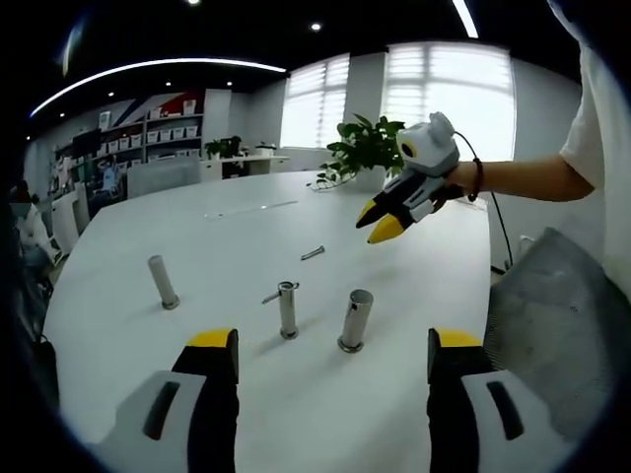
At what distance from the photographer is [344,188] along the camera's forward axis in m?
0.923

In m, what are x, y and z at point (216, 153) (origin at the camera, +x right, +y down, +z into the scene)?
(-1.817, -1.392, 2.754)

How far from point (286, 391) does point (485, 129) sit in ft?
8.582

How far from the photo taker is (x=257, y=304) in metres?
0.228

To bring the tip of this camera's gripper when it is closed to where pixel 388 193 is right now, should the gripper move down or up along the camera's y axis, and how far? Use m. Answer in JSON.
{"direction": "up", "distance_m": 0.127}

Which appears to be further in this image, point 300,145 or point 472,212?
point 300,145

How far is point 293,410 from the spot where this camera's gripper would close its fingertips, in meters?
0.081

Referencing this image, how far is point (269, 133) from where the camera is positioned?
416.2 centimetres

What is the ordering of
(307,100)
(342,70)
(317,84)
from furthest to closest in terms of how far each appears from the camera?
1. (307,100)
2. (317,84)
3. (342,70)

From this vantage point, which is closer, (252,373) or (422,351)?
(252,373)

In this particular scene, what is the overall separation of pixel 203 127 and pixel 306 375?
555.6cm

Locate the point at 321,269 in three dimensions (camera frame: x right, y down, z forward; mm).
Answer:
(-13, 44, 312)

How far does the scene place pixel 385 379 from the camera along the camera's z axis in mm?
152

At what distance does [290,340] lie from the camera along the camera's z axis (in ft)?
0.617

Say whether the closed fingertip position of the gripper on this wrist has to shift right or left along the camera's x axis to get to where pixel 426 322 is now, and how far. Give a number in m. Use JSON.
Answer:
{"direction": "right", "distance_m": 0.114}

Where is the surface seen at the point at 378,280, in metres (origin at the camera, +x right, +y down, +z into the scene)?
(0.071, 0.059, 0.299)

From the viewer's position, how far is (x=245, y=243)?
36.1 centimetres

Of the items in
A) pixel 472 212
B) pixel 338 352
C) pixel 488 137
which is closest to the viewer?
pixel 338 352

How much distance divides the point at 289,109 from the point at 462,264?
438.2cm

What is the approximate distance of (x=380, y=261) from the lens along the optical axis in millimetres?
351

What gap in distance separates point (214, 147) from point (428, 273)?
346.4 cm

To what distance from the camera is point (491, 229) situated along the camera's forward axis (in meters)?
1.813

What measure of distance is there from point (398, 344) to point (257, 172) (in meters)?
3.639

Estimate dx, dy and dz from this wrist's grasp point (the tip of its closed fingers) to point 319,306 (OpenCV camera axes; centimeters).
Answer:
(-1.6, 2.1, 12.3)

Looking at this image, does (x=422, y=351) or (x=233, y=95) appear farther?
(x=233, y=95)

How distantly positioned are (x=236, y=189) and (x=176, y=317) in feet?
2.283

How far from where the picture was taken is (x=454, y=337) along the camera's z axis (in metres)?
0.089
